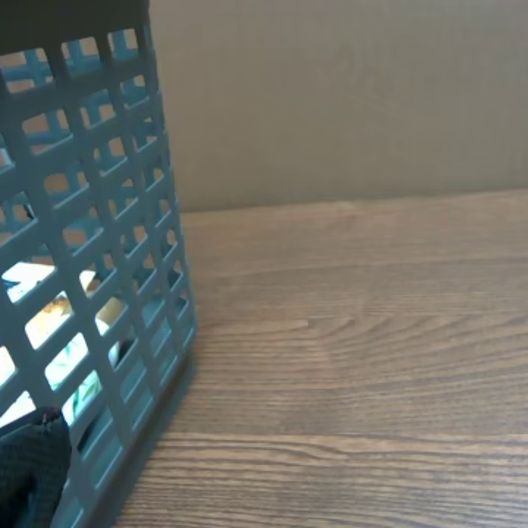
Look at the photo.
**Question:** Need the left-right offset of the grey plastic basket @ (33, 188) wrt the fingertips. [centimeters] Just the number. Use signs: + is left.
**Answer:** 10.8

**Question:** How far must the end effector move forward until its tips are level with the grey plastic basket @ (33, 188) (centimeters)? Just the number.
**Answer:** 10.9

